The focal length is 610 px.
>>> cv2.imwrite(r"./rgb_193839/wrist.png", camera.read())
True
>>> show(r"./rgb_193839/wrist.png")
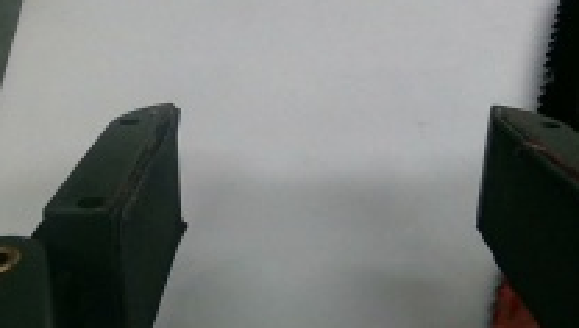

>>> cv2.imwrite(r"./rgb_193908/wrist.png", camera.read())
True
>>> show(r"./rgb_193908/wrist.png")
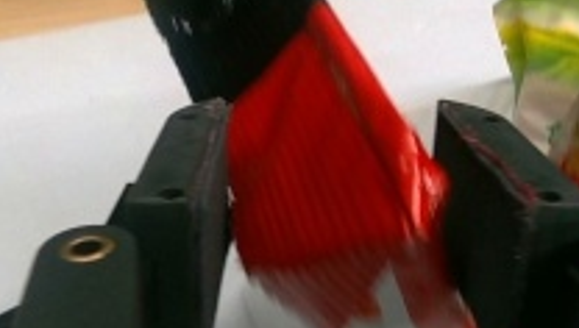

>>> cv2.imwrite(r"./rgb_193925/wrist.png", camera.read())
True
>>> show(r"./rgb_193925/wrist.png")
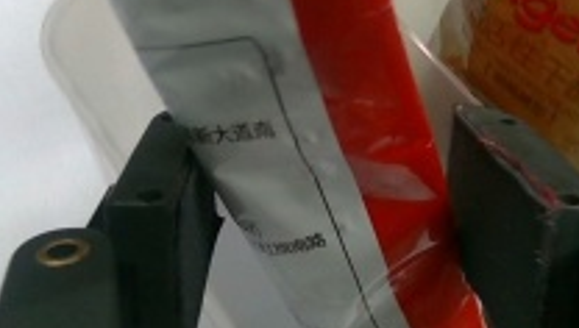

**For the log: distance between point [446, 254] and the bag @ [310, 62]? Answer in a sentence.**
The estimated distance from the bag @ [310, 62] to point [446, 254] is 4.1 cm.

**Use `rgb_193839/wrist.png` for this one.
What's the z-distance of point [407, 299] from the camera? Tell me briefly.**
Point [407, 299] appears at a camera distance of 11.8 cm.

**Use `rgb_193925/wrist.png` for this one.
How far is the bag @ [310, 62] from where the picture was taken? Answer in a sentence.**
The estimated depth of the bag @ [310, 62] from the camera is 7.4 cm.

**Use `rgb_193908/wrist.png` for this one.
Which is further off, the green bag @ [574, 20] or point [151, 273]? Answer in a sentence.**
Seen from the camera, of the green bag @ [574, 20] and point [151, 273] the further one is the green bag @ [574, 20].

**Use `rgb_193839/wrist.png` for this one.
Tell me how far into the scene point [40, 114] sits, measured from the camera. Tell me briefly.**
Point [40, 114] lies at roughly 13.8 cm from the camera.

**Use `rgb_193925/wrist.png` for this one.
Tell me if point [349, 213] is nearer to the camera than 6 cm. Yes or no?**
No

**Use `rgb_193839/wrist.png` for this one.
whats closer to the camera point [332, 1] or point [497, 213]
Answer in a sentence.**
When point [332, 1] and point [497, 213] are compared by distance to the camera, the closer is point [497, 213].

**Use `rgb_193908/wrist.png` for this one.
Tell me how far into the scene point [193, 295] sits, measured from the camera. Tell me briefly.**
Point [193, 295] appears at a camera distance of 7.6 cm.

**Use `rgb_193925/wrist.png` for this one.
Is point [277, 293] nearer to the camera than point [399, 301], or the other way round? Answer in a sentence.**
Of point [399, 301] and point [277, 293], the camera is closer to point [399, 301].

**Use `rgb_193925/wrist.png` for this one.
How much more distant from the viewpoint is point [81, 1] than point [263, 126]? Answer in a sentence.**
From the camera, point [81, 1] is more distant than point [263, 126] by 7.9 cm.

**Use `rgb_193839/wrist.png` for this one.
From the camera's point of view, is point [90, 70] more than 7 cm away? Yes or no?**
Yes

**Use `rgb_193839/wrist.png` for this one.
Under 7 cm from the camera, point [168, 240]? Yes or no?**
No

